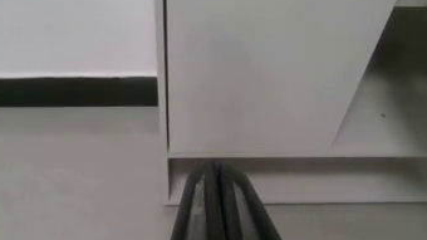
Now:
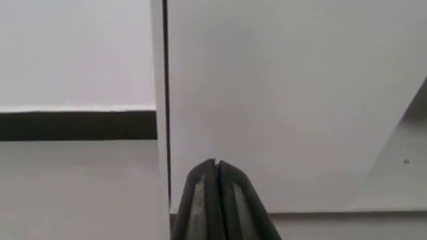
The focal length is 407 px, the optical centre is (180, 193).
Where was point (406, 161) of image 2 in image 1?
[382, 115]
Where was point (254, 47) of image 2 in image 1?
out of view
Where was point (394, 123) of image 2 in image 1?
[365, 66]
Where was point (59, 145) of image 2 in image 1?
[65, 110]
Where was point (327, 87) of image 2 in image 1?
[303, 29]
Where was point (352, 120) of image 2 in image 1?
[327, 62]
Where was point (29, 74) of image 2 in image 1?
[39, 41]
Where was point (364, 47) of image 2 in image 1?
out of view
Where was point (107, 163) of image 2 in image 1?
[110, 126]
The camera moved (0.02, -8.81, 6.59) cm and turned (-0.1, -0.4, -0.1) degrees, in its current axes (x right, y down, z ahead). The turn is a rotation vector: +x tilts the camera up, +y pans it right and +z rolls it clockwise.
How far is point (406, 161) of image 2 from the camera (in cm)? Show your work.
Same point in image 1: (382, 115)
Lens distortion: small
Corrected for the turn = (382, 115) rotated by (0.1, 0.4, 0.1) degrees = (386, 114)
Shift in y = 114 − 161 = -47 px
Pixels from centre = 114 − 193 = -79 px
Depth = (focal length × move down − pixels from centre × move ahead) ÷ shift = (407 × (-8.81) − (-79) × 6.59) ÷ (-47) = (-3585.67 − (-520.61)) ÷ (-47) = -3065.06 ÷ (-47) = 65.2 cm
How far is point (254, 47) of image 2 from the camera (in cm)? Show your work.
Same point in image 1: out of view, so can't triangulate
Estimated depth ≈ 37.9 cm
